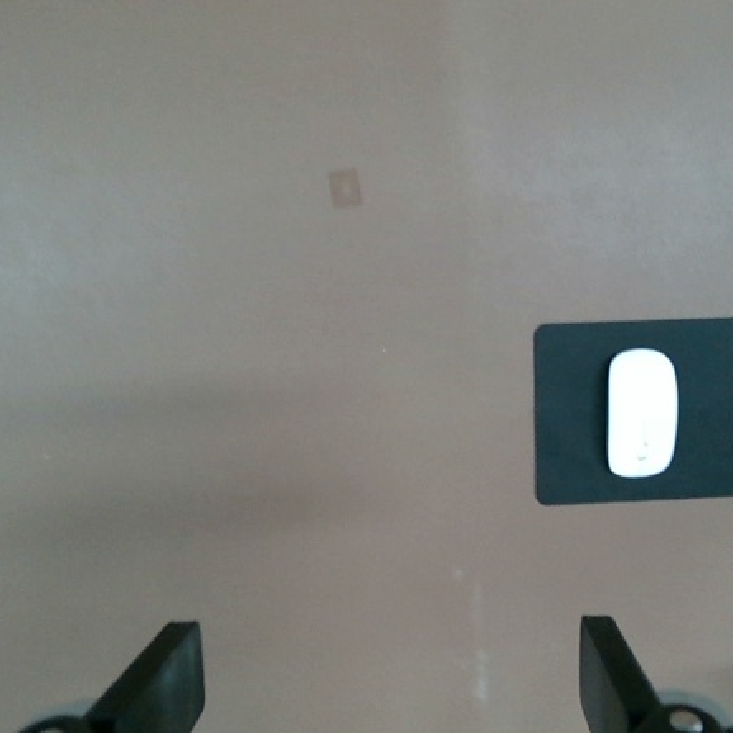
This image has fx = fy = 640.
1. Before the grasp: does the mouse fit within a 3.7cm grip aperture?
No
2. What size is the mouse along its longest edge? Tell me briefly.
About 11.5cm, I think.
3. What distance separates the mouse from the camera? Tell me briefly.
The mouse sits about 55.5cm away.
